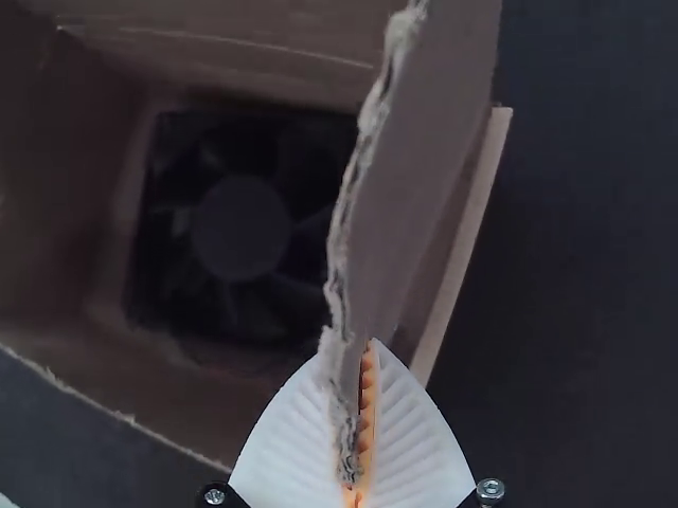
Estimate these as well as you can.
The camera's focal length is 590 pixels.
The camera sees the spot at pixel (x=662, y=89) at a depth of 22.1 centimetres.
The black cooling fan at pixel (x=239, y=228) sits 22.9 centimetres from the camera.
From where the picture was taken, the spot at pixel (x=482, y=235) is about 24.2 centimetres away.
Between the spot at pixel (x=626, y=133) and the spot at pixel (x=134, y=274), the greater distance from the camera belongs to the spot at pixel (x=134, y=274).
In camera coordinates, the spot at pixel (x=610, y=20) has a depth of 22.4 centimetres.
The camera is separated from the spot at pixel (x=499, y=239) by 24.0 centimetres.
